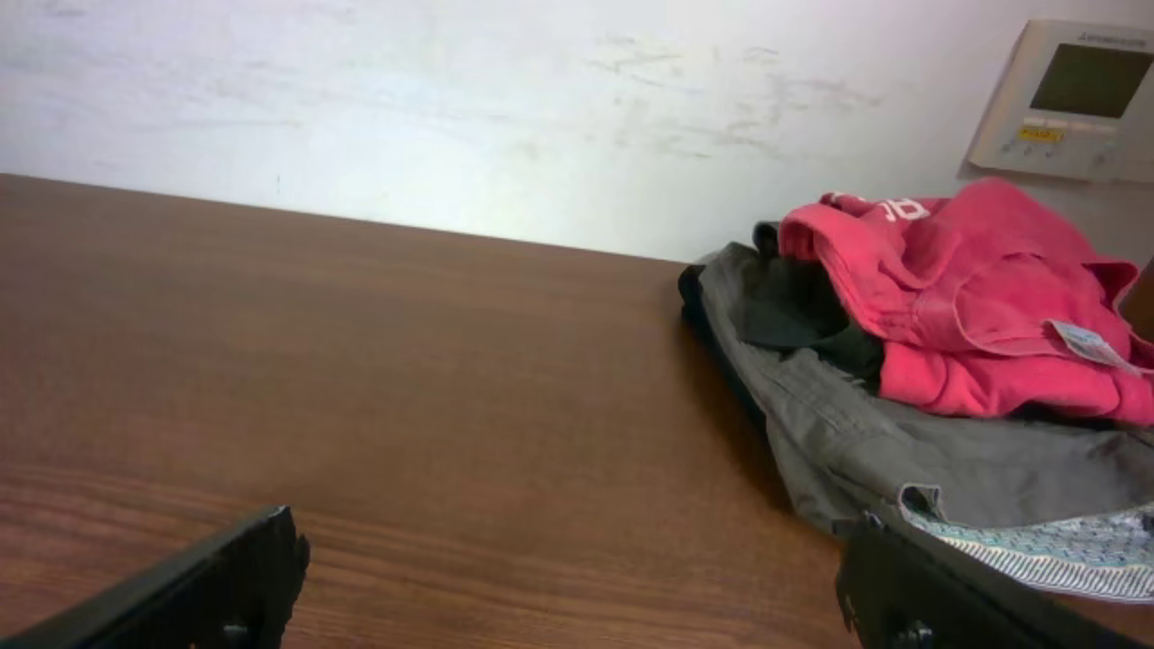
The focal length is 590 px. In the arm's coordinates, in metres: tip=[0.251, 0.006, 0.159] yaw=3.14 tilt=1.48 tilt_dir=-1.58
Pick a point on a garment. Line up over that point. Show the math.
Garment: pixel (967, 273)
Where the gripper would land: below the image
Error right in the image ≈ 0.260 m
Error up in the image ≈ 0.275 m
Image right, in the arm's axes = (cos(yaw), sin(yaw)) = (cos(3.14), sin(3.14)) = (-1.000, 0.002)
Image up, in the arm's axes = (-sin(yaw), cos(yaw)) = (-0.002, -1.000)
Move = error right × image right + error up × image up = 0.260 × (-1.000, 0.002) + 0.275 × (-0.002, -1.000) = (-0.261, -0.274) m
Target = tip + move = (0.251, 0.006) + (-0.261, -0.274) = (-0.010, -0.268) m
Distance to move = √((-0.261)² + (-0.274)²) = 0.378 m
Lined up already (within 0.02 m)? 0.378 ≥ 0.02, so no
